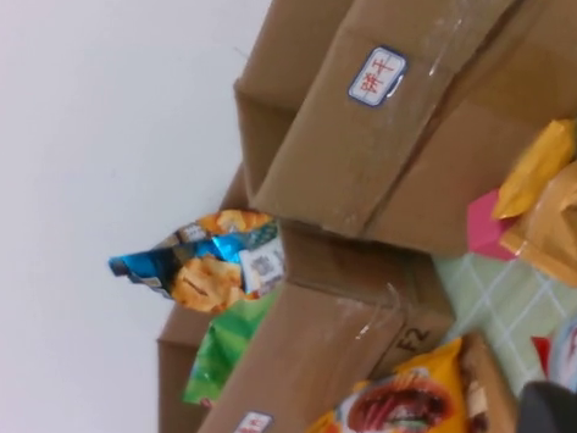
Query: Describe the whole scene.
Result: The view is tilted, with brown cardboard boxes standing against a pale wall. Shiny snack-style packets in blue, orange and green stick out of the boxes on the left, and more colourful packages lie in front on a light green surface with a pattern of pale lines. Part of a dark object shows at the bottom right edge.
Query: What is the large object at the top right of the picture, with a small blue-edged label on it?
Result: A cardboard box
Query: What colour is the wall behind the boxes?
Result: The wall is white.
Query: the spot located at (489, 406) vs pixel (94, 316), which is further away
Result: Pixel (94, 316).
